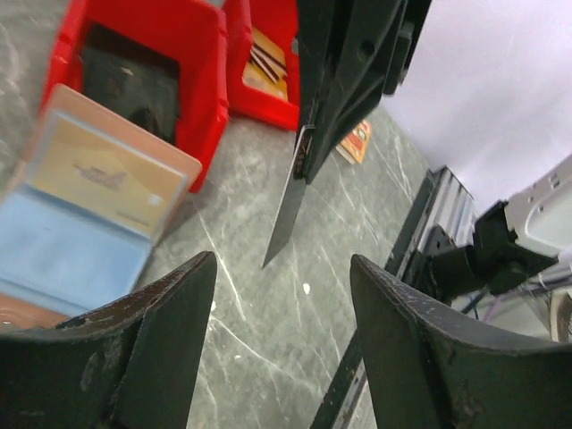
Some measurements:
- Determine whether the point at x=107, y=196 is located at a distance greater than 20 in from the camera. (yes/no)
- No.
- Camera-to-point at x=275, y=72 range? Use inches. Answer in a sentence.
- The depth is 17.9 in.
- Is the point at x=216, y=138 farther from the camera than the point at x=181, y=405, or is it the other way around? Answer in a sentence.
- The point at x=216, y=138 is further away.
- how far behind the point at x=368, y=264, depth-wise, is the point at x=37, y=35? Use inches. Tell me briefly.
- 6.9 in behind.
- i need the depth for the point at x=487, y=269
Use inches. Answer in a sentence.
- It's roughly 16.1 in from the lens.
